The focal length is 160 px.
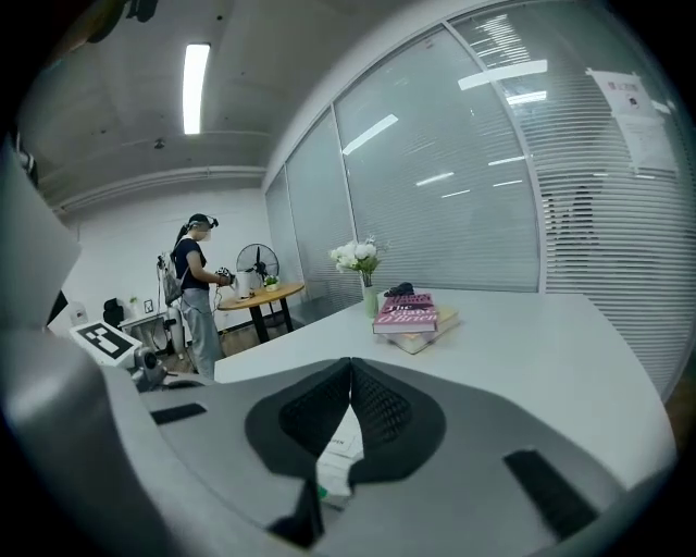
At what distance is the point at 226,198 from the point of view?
2540mm

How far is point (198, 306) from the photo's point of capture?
0.989 metres

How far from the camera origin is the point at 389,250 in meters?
1.050

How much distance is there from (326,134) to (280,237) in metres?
1.779

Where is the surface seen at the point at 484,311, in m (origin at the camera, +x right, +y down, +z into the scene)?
(0.463, 0.114, 0.474)

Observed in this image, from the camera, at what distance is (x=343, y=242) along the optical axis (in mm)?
1400

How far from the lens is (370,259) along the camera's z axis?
0.552 metres

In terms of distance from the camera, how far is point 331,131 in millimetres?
1175

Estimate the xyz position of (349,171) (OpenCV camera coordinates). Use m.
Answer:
(-0.012, -0.832, 1.140)

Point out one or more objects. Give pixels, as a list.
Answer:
- person (196, 289)
- pack (334, 458)

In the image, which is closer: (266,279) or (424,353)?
(424,353)

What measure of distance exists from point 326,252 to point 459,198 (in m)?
1.240

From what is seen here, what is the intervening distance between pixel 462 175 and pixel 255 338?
304.2 cm

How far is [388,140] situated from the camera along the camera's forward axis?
83.9 centimetres

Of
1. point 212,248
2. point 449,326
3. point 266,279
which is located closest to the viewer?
point 449,326

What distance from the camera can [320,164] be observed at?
139.3 centimetres

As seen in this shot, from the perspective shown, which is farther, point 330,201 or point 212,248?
point 212,248

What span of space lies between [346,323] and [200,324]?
124.6 cm
